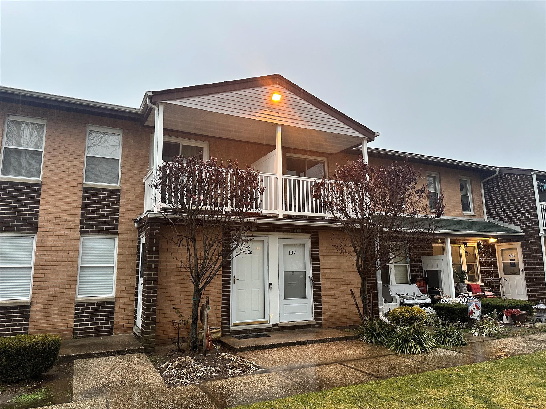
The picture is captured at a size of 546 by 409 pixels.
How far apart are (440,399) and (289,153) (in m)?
8.55

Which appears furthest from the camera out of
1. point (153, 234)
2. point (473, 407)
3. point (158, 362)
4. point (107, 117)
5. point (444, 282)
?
point (444, 282)

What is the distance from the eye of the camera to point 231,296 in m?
9.12

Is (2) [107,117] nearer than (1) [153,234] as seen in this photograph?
No

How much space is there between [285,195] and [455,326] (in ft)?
17.7

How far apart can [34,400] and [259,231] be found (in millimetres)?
5899

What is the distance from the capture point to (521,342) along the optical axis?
27.5ft

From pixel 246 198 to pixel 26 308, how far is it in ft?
18.1

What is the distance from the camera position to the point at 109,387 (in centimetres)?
529

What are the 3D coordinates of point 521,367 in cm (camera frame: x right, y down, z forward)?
(420, 276, 618)

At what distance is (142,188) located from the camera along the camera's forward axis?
964 cm

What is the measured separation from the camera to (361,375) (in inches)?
229

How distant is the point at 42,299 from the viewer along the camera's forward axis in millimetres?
8227

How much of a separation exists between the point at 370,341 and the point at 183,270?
14.9ft

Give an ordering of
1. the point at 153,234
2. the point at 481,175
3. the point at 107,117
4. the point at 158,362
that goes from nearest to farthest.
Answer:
the point at 158,362 < the point at 153,234 < the point at 107,117 < the point at 481,175

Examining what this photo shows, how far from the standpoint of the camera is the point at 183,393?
5.11 meters

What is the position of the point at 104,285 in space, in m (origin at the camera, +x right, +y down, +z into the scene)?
(-4.11, 1.98, 8.91)

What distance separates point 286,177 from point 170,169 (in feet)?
11.8

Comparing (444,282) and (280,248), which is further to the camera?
(444,282)

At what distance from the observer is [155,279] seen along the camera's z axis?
7.86 meters

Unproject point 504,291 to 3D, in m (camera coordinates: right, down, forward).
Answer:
(9.57, 3.58, 15.07)

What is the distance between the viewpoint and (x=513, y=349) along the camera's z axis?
7.61 m

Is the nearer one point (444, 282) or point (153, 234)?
point (153, 234)
